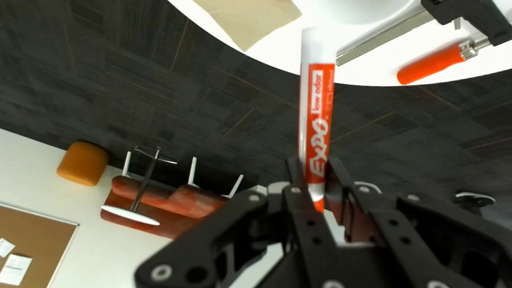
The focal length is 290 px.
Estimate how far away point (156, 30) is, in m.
1.747
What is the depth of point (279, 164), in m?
3.555
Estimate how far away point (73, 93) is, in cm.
298.5
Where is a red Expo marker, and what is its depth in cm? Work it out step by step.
Location: (320, 100)
Edge pixels: (298, 119), (331, 120)
Span in the image = sqrt((331 - 298)^2 + (120 - 119)^2) = 33 px
Real span: about 1.7 cm
Depth = focal length * real span / span in the image = 290 * 1.7 / 33 = 14.9 cm
